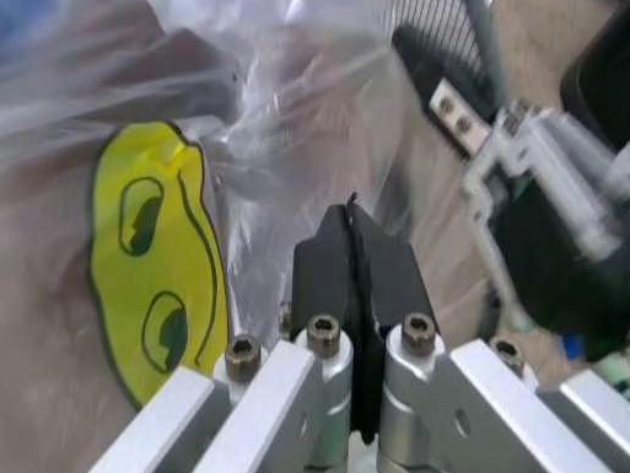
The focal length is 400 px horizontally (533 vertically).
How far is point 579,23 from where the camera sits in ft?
2.75

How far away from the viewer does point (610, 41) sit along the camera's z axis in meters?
0.64

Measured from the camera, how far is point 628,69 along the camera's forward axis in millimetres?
611

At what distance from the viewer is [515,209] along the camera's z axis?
0.15 m

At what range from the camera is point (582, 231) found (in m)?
0.13

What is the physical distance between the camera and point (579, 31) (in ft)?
2.73

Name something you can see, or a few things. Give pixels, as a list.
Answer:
- yellow smiley (160,263)

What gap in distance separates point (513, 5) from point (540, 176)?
2.676ft

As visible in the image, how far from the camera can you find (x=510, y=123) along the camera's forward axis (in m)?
0.16

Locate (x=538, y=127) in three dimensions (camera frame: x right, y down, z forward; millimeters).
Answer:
(83, -30, 147)

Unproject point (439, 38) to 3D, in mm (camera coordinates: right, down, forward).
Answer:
(58, -70, 187)

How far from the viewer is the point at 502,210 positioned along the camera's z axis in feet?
0.52

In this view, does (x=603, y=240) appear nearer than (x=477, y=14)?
Yes

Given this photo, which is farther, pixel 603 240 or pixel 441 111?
pixel 441 111

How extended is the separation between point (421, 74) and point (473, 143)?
0.04 metres

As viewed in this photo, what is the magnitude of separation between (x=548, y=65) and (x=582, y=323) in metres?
0.77

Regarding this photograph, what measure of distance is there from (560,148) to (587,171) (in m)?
0.01
